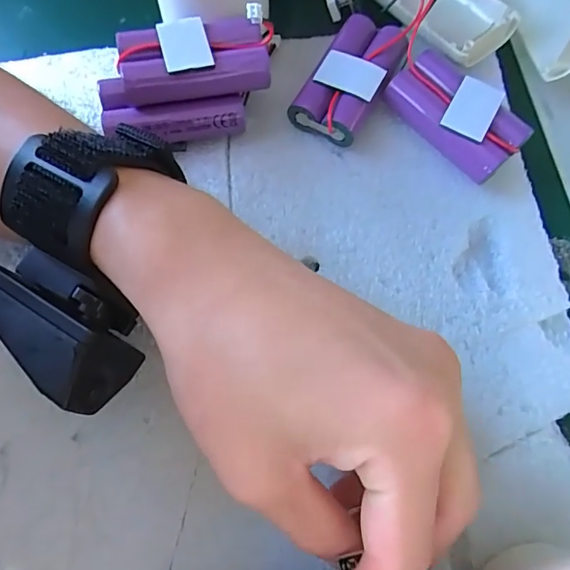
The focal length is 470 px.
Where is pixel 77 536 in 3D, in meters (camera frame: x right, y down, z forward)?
(-0.077, 0.093, 0.175)

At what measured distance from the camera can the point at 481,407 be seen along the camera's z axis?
0.193 m

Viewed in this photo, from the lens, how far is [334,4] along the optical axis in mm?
246

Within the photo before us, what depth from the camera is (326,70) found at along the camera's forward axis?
0.230m

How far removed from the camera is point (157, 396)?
7.57 inches

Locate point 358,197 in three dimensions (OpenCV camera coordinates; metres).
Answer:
(0.035, -0.042, 0.228)

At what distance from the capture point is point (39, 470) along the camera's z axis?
18.3cm

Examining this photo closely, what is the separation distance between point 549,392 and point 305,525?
12.2 centimetres

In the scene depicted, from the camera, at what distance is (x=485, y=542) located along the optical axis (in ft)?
0.585

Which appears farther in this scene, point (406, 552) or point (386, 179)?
point (386, 179)

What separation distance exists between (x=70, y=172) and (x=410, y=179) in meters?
0.156

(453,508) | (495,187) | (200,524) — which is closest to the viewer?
(453,508)

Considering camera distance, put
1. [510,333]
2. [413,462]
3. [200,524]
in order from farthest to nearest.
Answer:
[510,333] → [200,524] → [413,462]

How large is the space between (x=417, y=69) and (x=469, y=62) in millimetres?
32

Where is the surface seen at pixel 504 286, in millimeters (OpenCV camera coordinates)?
(99, 1, 212)

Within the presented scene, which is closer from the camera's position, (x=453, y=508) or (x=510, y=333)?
(x=453, y=508)

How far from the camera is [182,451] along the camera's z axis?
0.186m

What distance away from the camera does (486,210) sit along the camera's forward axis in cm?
22.7

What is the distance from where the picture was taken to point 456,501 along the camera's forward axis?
5.45 inches

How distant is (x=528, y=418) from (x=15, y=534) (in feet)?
0.664

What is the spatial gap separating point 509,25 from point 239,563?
279 mm

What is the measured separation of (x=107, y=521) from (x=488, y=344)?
168mm

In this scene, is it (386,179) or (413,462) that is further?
(386,179)
